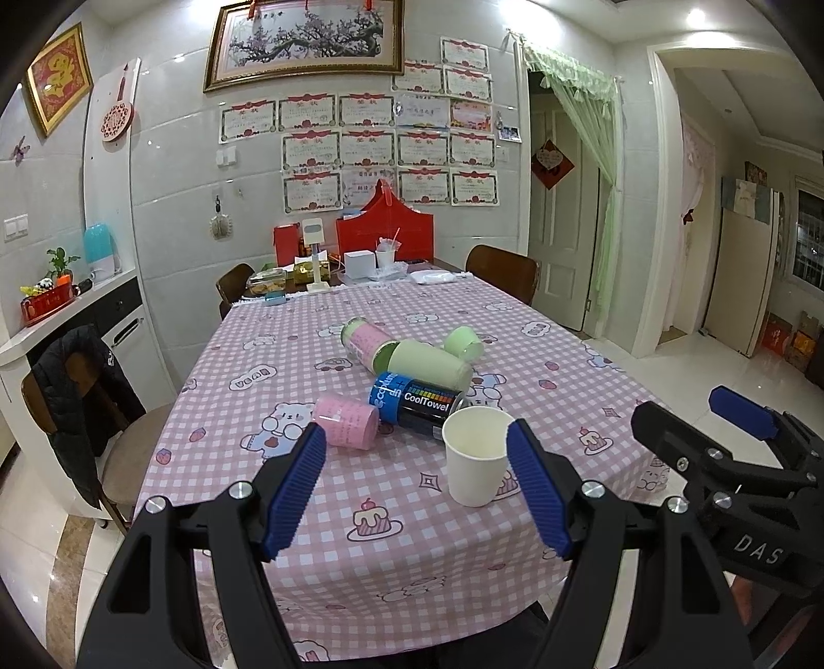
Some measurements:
Which is closest to the camera between the counter at x=412, y=566 and the blue can at x=415, y=404? Tell me briefly.
The counter is the nearer one.
Please work out how wide the pink cup at x=346, y=422 is. In inches, please. Tell me briefly.
About 3.1 inches across.
